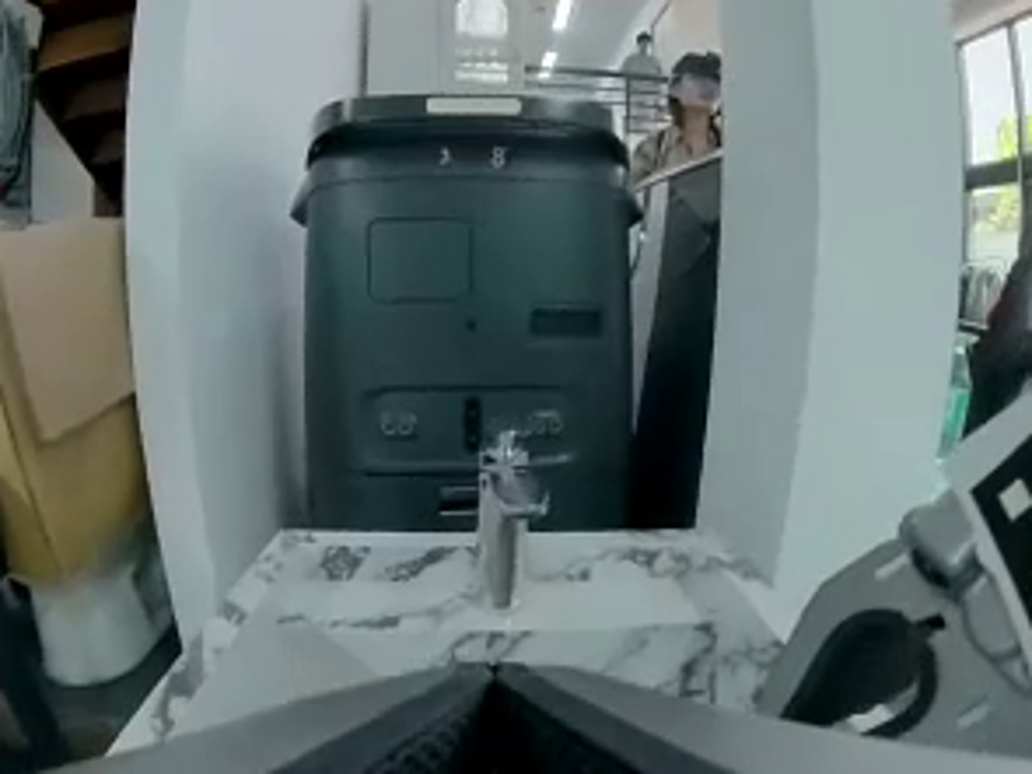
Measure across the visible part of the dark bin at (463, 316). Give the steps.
Actual span: about 52.9 cm
Edges: (306, 313), (631, 313)
Span in pixels = 631 - 306 = 325 px
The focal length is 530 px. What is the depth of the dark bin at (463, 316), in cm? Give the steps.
Distance from the camera = focal length * actual span / span in pixels = 530 * 52.9 / 325 = 86.3 cm
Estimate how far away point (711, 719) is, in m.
0.077
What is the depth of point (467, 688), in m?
0.096
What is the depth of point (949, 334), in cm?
51.2
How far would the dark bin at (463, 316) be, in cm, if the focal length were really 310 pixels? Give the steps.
Distance from the camera = focal length * actual span / span in pixels = 310 * 52.9 / 325 = 50.5 cm
